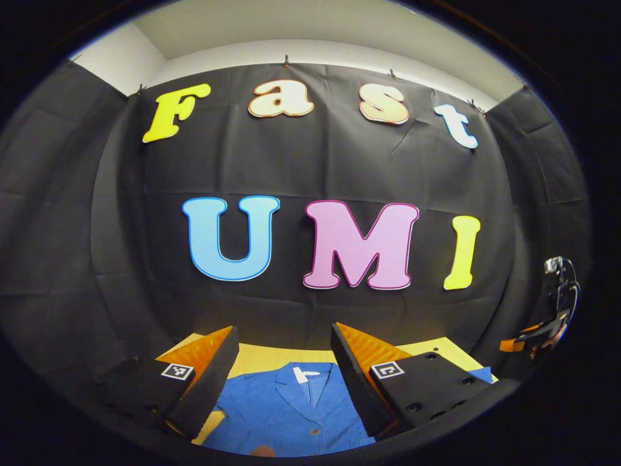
Of the spot at pixel 383,384 and the spot at pixel 157,230, which lies nearer to the camera?
The spot at pixel 383,384

How much distance separates the camera from the spot at pixel 274,266? (Unit: centimetres) Round it.
~64 cm

Estimate how far from the lens the spot at pixel 352,236 is. (Unit: centimetres) Round it.
~62 cm

depth of the spot at pixel 354,166
(Unit: centimetres) Round it.
~61 cm

How far back from the lens is the spot at pixel 230,106? (Unit: centimetres) Round it.
~59 cm

The spot at pixel 266,209 is how far from the spot at pixel 230,106? (Unit: centimetres) Round it.
~48 cm

